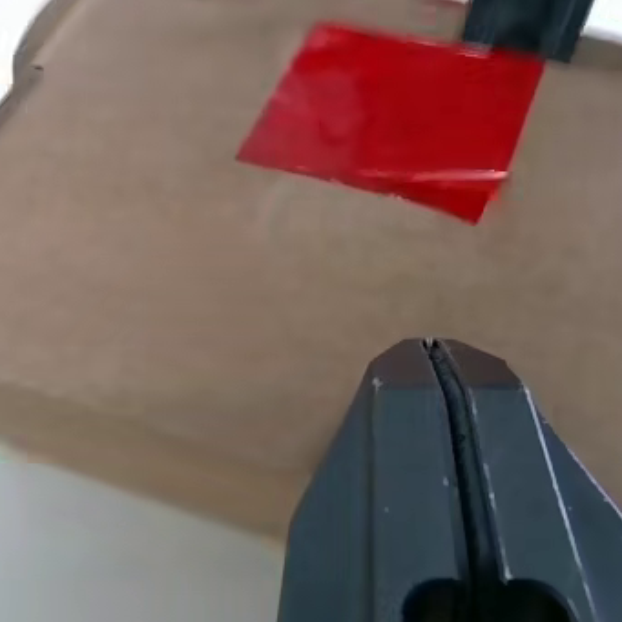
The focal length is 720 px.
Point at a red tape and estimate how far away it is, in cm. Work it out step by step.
Position in the image: (407, 117)
Edges: (282, 80), (516, 143)
Size in the image = √((516 − 282)² + (143 − 80)²) = 242 px
Physical size ≈ 4.5 cm
Depth = focal length × physical size / size in the image = 720 × 4.5 / 242 = 13.4 cm
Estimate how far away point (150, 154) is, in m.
0.126
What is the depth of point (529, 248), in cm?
11.4
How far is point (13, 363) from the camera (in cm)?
10.2
